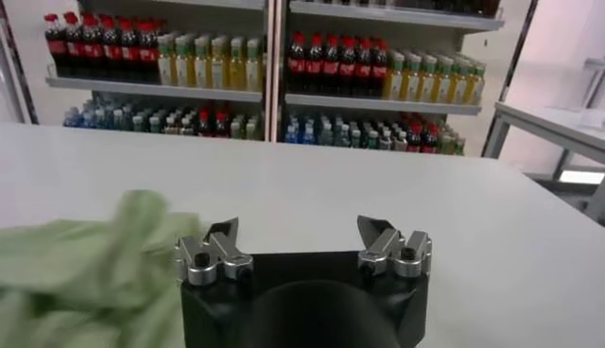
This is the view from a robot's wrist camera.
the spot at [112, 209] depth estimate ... 13.9 in
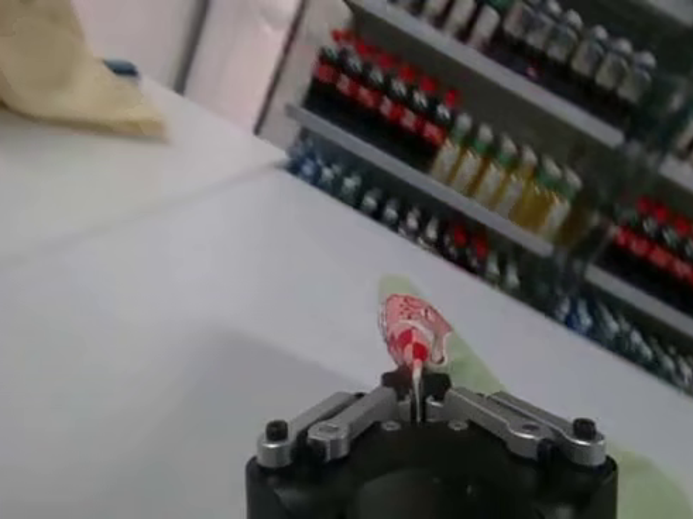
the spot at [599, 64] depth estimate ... 48.1 in
